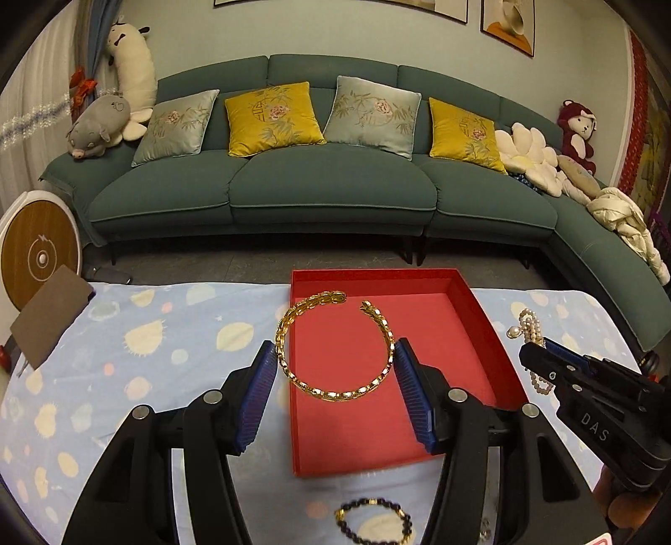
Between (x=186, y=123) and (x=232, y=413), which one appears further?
(x=186, y=123)

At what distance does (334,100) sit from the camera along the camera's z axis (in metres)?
1.037

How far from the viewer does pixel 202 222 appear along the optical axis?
2.600ft

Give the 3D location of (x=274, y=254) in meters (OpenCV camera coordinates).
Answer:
(-0.262, -0.116, 1.073)

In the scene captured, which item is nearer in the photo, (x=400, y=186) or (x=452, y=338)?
(x=452, y=338)

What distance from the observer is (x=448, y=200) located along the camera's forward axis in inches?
32.29

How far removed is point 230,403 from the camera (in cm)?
7.0

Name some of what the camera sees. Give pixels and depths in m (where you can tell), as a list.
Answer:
- gold chain bangle [336,396]
- dark beaded bracelet [373,520]
- brown card [50,319]
- pearls [526,325]: 0.158 m
- green sofa [327,185]: 0.780 m
- red open box [478,319]: 0.299 m

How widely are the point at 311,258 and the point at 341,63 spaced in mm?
1065

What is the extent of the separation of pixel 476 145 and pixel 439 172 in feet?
1.207

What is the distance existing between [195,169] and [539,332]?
1050 mm

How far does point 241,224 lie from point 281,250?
28.0 centimetres

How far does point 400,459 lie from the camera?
204 millimetres

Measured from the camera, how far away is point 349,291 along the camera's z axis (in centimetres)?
35.8

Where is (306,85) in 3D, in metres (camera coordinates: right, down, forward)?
(-0.152, -0.972, 1.011)

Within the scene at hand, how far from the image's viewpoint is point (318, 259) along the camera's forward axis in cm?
106.6

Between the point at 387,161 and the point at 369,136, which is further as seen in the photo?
the point at 369,136

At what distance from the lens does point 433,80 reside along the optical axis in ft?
3.460
